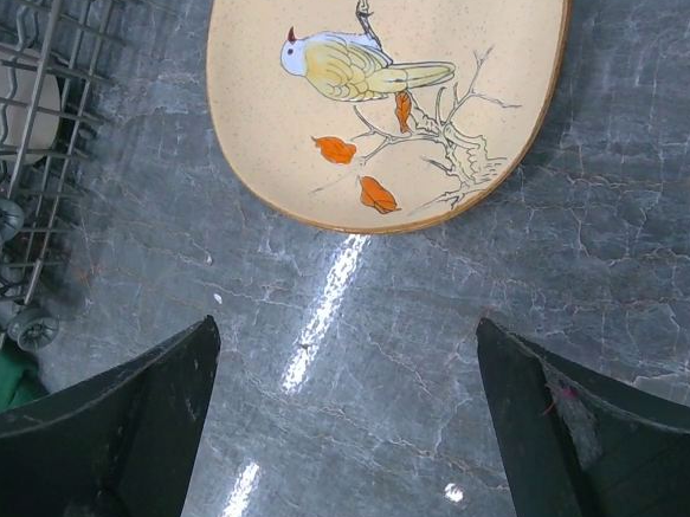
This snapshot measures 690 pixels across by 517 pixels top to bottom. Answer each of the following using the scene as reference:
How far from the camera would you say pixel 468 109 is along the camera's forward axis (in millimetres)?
233

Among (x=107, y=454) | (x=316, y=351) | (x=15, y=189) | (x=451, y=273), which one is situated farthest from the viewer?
(x=15, y=189)

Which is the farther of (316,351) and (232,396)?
(232,396)

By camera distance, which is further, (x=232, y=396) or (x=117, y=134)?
(x=117, y=134)

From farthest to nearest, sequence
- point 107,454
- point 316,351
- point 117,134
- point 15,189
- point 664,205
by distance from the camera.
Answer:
point 117,134 > point 15,189 > point 316,351 > point 664,205 > point 107,454

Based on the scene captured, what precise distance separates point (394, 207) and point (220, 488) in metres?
0.238

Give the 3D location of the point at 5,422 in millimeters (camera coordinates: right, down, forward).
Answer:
(-55, 27, 75)

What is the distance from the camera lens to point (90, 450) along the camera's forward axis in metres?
0.077

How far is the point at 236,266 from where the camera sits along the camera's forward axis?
1.020 ft

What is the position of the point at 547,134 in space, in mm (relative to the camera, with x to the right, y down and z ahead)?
(101, -62, 230)

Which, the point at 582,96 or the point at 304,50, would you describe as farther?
the point at 304,50

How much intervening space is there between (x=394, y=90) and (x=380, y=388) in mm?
170

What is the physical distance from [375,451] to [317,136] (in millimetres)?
190

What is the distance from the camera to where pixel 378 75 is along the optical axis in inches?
10.01

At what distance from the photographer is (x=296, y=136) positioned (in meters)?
0.274

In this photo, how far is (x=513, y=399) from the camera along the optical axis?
115 millimetres

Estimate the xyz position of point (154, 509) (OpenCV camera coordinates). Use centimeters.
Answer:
(-4.2, 5.5, 10.0)

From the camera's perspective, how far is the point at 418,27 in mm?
244

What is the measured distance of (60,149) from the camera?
1.197 ft

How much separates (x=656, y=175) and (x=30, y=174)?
0.440m

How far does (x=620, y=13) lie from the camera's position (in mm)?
215

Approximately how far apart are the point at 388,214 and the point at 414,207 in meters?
0.014

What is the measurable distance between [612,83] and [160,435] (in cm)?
23.9
